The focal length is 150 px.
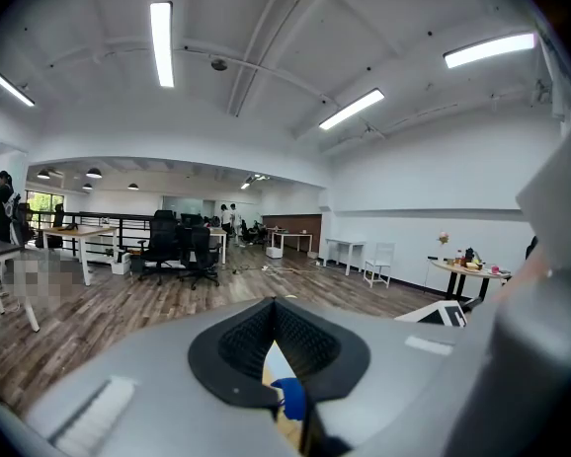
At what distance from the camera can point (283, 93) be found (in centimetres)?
223.3

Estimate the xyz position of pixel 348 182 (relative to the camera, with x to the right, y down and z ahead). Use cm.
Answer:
(167.7, -122.5, 373.4)

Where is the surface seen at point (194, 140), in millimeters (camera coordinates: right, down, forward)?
(-1828, -1790, 2428)

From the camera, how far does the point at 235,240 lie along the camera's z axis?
6001 mm

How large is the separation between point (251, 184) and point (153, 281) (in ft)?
16.43

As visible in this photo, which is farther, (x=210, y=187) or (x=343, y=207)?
(x=210, y=187)

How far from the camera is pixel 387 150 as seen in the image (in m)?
2.75

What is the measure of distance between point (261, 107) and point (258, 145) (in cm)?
85.9

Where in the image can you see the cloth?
[290,397]

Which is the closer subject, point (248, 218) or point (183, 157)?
point (183, 157)

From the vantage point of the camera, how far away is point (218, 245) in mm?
2381

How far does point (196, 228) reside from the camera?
1.73 meters

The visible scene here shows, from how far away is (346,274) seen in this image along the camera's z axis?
3.17 meters

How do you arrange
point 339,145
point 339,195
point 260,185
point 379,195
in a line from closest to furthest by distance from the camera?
point 379,195, point 339,145, point 339,195, point 260,185

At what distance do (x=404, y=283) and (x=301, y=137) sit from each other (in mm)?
4042

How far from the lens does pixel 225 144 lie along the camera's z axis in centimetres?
276.1

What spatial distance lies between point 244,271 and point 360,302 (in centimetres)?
220.6

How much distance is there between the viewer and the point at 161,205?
15.749 ft
